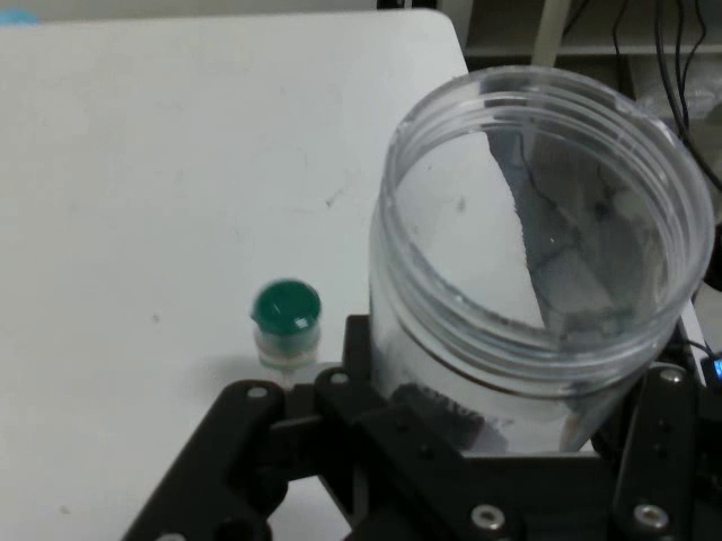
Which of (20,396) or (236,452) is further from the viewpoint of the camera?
(20,396)

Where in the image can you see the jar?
(542, 260)

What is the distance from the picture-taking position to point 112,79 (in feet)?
2.10

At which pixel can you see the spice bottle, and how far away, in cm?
(287, 325), 36.1 cm

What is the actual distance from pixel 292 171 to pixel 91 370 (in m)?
0.22

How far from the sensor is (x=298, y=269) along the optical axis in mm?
509

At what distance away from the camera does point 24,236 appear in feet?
1.71

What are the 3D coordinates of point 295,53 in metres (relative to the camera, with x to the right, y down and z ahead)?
(-0.065, -0.212, 0.670)

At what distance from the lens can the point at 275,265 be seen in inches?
20.14

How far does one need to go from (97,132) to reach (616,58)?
45.68 inches

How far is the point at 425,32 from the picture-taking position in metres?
0.69

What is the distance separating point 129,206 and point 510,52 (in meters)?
0.88

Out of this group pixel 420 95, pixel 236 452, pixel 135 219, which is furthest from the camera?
pixel 420 95

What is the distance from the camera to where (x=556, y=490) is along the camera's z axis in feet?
0.36

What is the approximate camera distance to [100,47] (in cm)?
66.7

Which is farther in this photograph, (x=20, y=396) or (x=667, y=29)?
(x=667, y=29)

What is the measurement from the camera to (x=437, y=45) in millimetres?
682

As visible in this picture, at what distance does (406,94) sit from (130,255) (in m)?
0.29

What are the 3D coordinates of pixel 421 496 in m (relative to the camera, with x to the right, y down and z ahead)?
(0.009, 0.033, 0.100)
